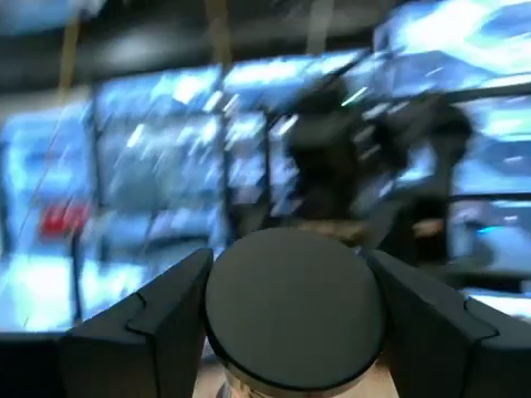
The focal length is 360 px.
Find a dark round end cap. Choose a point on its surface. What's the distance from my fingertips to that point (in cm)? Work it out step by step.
Where the fingertips would meet: at (287, 265), depth ≈ 11.0 cm
Dark round end cap: at (295, 304), depth ≈ 8.9 cm
Forward = object depth - fingertip depth = 8.9 - 11.0 = -2.1 cm
Right of the fingertips ≈ 0.0 cm
Down from the fingertips ≈ 0.6 cm
Total distance = √(forward² + right² + down²) = √((-2.1)² + 0.0² + 0.6²) = 2.2 cm
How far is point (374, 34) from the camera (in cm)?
285.4
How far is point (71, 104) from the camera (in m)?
3.700
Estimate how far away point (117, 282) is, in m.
3.453
